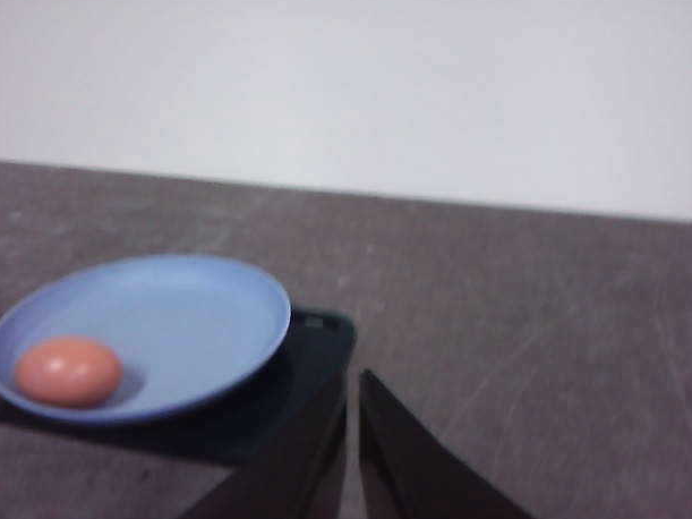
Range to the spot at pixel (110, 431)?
about 30.3 cm
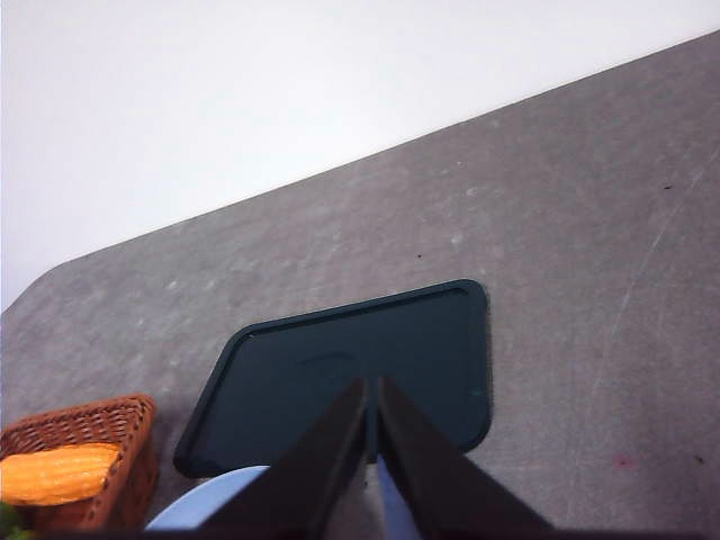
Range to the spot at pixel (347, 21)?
about 65.6 cm
